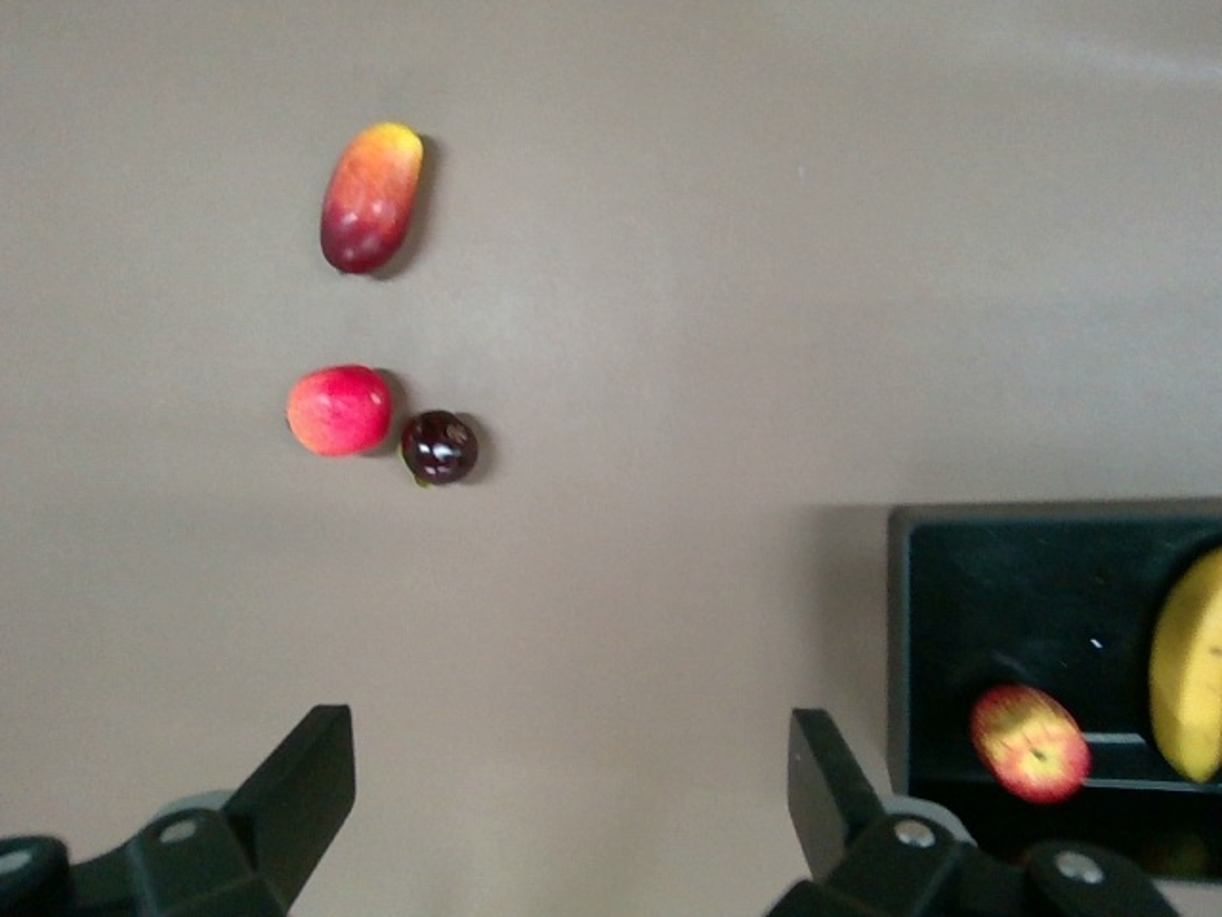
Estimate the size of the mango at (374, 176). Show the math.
Actual size: about 11.6 cm
Edges: (352, 272), (387, 123)
Size in pixels = sqrt((387 - 352)^2 + (272 - 123)^2) = 153 px
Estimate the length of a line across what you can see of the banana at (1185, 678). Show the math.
Actual size: about 14.2 cm
Edges: (1185, 575), (1185, 776)
Size in pixels = 776 - 575 = 201 px
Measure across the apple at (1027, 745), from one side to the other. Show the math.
Actual size: about 6.5 cm
Edges: (994, 773), (1066, 713)
Size in pixels = sqrt((1066 - 994)^2 + (773 - 713)^2) = 94 px
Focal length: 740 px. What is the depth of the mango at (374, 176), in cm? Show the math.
Distance = focal length * actual size / size in pixels = 740 * 11.6 / 153 = 56.1 cm
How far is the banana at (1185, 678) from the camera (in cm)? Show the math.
Distance = focal length * actual size / size in pixels = 740 * 14.2 / 201 = 52.3 cm
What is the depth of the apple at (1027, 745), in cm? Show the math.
Distance = focal length * actual size / size in pixels = 740 * 6.5 / 94 = 51.2 cm
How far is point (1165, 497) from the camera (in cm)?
54.1
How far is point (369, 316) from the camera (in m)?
0.626
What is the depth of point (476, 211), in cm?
60.0
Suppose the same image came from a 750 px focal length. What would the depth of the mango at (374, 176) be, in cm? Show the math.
Distance = focal length * actual size / size in pixels = 750 * 11.6 / 153 = 56.9 cm
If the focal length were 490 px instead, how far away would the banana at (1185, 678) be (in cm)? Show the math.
Distance = focal length * actual size / size in pixels = 490 * 14.2 / 201 = 34.6 cm
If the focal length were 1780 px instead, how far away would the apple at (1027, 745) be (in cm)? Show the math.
Distance = focal length * actual size / size in pixels = 1780 * 6.5 / 94 = 123.1 cm
